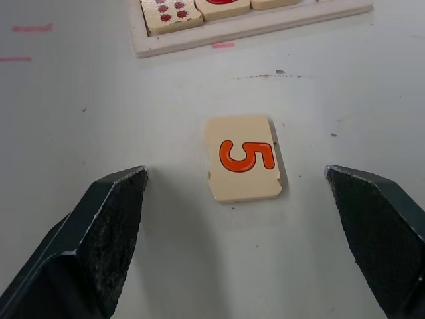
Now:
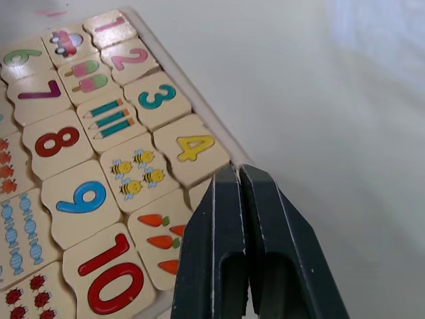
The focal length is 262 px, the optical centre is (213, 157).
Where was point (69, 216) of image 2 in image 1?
out of view
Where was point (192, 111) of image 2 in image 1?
out of view
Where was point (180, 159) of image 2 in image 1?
out of view
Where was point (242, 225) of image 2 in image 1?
on the gripper
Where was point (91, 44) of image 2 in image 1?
out of view
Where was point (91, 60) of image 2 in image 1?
out of view
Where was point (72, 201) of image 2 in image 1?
out of view
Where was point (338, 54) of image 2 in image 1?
out of view
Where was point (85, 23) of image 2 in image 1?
out of view
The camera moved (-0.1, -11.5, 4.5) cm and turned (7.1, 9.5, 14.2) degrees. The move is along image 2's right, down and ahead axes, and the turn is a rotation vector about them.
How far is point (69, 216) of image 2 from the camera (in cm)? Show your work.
In image 1: out of view, so can't triangulate
Estimated depth ~ 11.1 cm
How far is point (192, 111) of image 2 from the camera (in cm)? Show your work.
In image 1: out of view, so can't triangulate
Estimated depth ~ 14.5 cm
